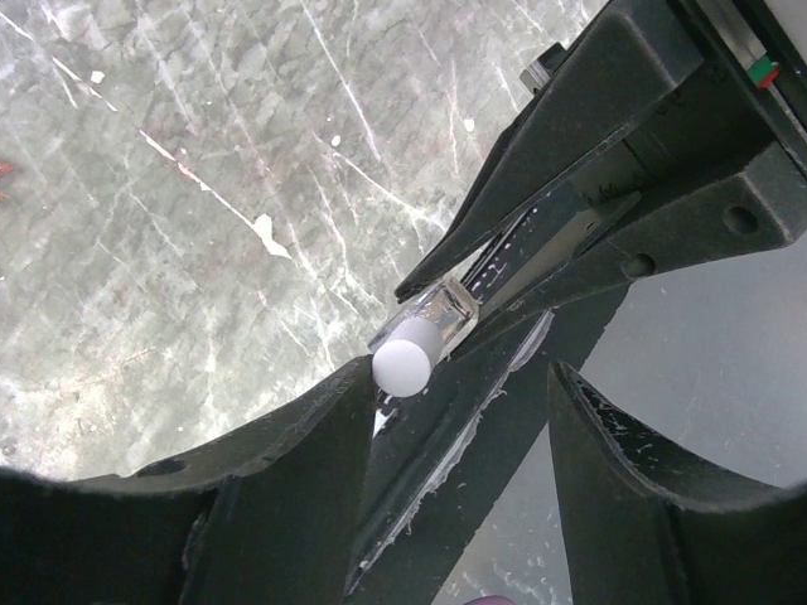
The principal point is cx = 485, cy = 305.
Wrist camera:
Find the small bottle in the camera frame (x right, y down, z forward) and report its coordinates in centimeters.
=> (-1.6, 0.5, 16.3)
